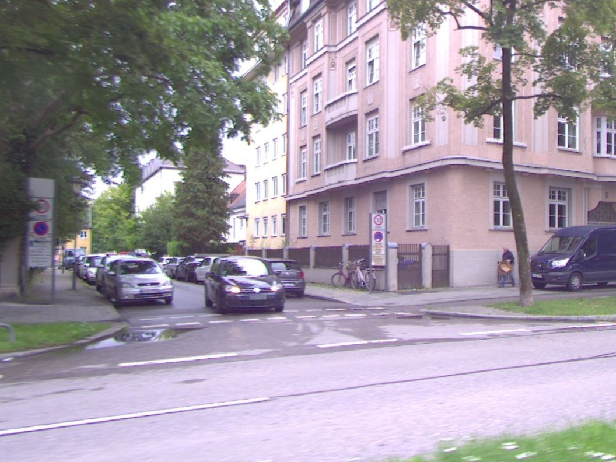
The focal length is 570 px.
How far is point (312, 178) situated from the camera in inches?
1362

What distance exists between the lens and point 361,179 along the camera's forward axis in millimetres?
29340

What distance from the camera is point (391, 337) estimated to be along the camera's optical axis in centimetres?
998

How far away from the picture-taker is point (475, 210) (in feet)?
76.8

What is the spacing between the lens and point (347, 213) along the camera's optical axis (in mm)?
32510

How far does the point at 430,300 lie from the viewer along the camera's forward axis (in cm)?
1746

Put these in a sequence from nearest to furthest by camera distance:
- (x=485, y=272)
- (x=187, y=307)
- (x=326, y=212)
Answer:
(x=187, y=307) < (x=485, y=272) < (x=326, y=212)

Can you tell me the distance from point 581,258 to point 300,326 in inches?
540

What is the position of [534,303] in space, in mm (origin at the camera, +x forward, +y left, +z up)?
(14777, -6090, -1858)

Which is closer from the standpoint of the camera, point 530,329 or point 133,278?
point 530,329

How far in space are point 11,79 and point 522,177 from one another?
778 inches

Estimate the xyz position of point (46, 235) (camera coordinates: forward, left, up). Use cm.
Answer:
(1745, 726, -13)

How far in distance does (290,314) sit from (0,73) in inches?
294

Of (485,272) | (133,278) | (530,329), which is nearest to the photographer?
(530,329)

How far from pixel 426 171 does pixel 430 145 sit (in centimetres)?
111

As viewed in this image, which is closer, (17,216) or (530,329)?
(530,329)

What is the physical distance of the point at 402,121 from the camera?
86.5 ft

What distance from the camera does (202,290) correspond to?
18.0m

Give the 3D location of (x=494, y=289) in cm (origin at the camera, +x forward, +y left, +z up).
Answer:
(1975, -667, -199)

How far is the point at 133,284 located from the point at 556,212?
18833 millimetres

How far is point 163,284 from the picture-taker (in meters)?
18.9

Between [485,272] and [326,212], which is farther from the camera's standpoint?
[326,212]

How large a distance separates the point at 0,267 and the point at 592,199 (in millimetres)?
23966
